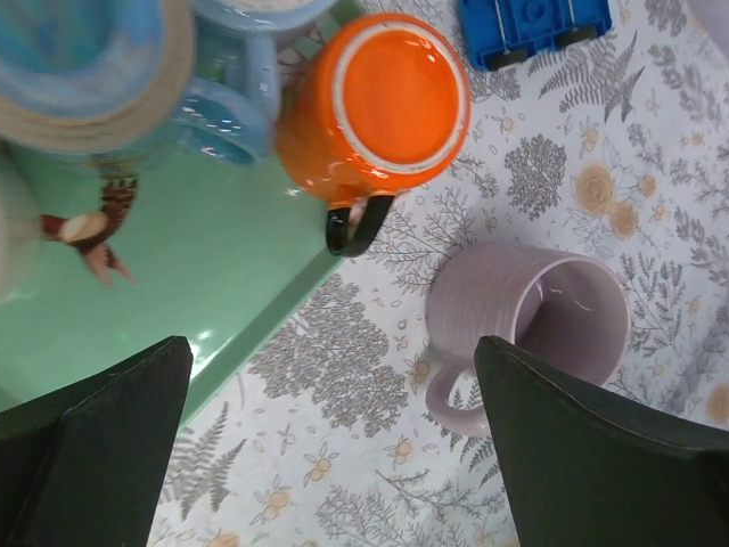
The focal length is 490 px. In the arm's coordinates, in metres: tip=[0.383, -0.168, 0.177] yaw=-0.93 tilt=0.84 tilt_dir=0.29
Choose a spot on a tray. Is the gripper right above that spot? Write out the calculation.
Tray: at (218, 239)
Where the gripper would land: (243, 284)
Gap right in the picture ≈ -0.015 m
Gap up in the picture ≈ 0.027 m
Picture right, in the arm's axes = (cos(yaw), sin(yaw)) = (cos(-0.93), sin(-0.93)) = (0.598, -0.802)
Picture up, in the arm's axes = (-sin(yaw), cos(yaw)) = (0.802, 0.598)
Move = gap right * picture right + gap up * picture up = -0.015 * (0.598, -0.802) + 0.027 * (0.802, 0.598) = (0.013, 0.028) m
Target = tip + move = (0.383, -0.168) + (0.013, 0.028) = (0.396, -0.140) m
Length of the move = sqrt(0.013^2 + 0.028^2) = 0.031 m
Lined up (within 0.02 m)? 0.031 >= 0.02, so no
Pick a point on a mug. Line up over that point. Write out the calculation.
Mug: at (553, 290)
Where the gripper would land: (243, 284)
Gap right in the picture ≈ 0.216 m
Gap up in the picture ≈ -0.009 m
Picture right, in the arm's axes = (cos(yaw), sin(yaw)) = (cos(-0.93), sin(-0.93)) = (0.598, -0.802)
Picture up, in the arm's axes = (-sin(yaw), cos(yaw)) = (0.802, 0.598)
Move = gap right * picture right + gap up * picture up = 0.216 * (0.598, -0.802) + (-0.009) * (0.802, 0.598) = (0.122, -0.179) m
Target = tip + move = (0.383, -0.168) + (0.122, -0.179) = (0.505, -0.347) m
Length of the move = sqrt(0.122^2 + (-0.179)^2) = 0.217 m
Lined up to begin with (within 0.02 m)? 0.217 >= 0.02, so no
